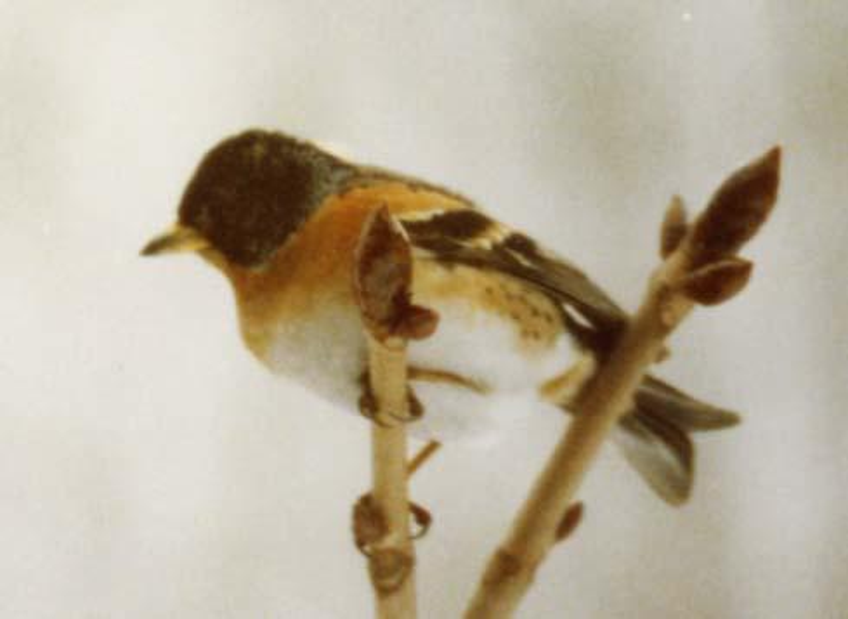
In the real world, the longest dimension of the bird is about 13.8cm.
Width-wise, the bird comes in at 5.6cm.
